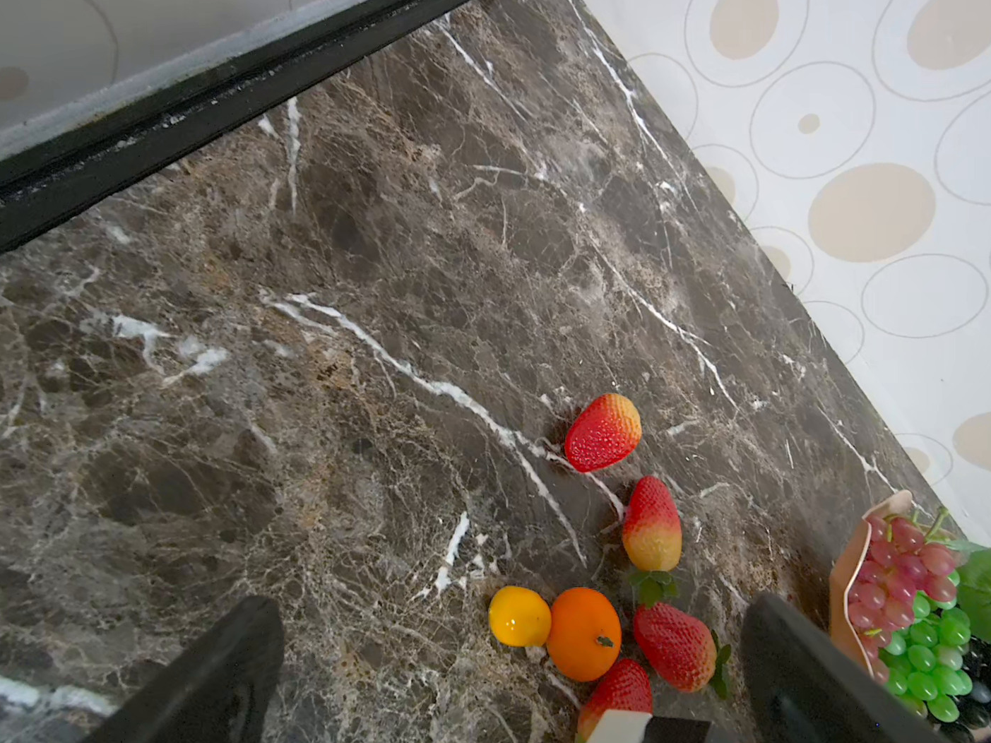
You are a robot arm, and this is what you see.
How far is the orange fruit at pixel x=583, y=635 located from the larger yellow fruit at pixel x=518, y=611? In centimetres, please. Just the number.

4.0

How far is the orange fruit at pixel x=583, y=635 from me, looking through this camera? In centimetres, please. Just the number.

25.4

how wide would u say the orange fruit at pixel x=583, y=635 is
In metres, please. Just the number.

0.039

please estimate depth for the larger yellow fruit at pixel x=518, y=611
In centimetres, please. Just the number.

24.4

